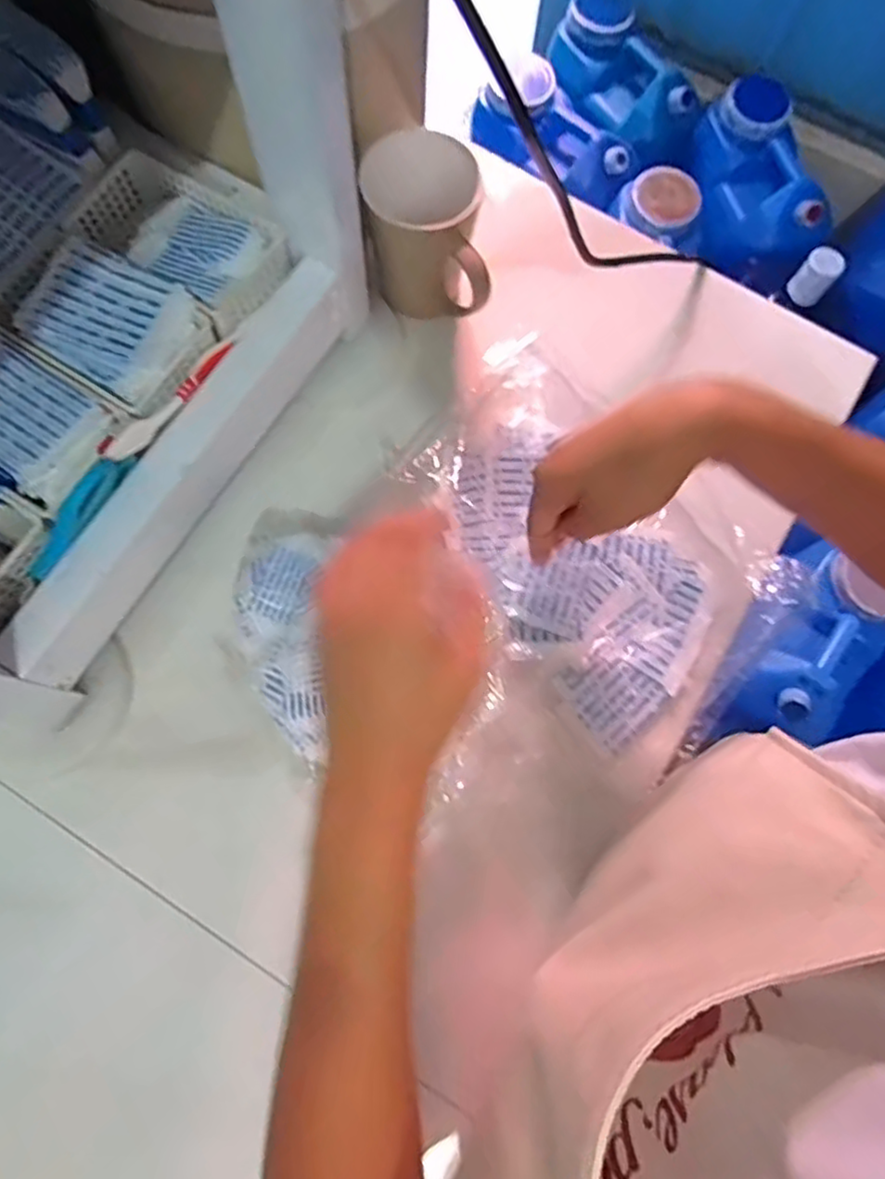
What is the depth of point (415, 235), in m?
0.426
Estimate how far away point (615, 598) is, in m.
0.441
